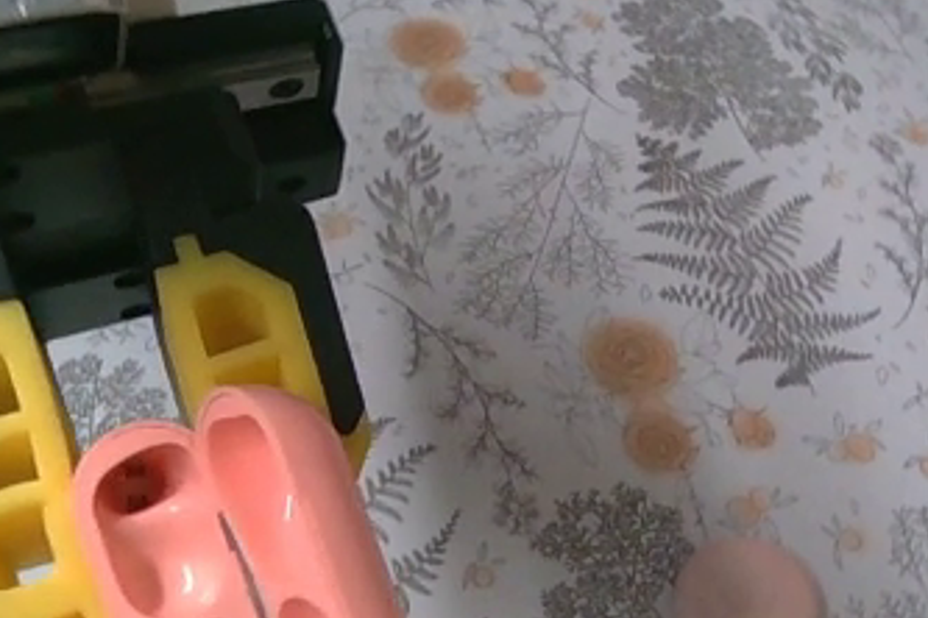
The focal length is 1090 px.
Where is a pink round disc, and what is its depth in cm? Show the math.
Pixel: (748, 597)
Edge pixels: (675, 609), (820, 609)
Size in the image = 820 - 675 = 145 px
Physical size: about 5.0 cm
Distance from the camera = focal length * physical size / size in the image = 1090 * 5.0 / 145 = 37.6 cm
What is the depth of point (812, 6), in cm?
63.0
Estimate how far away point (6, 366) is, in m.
0.16
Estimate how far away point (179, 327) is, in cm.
16.6
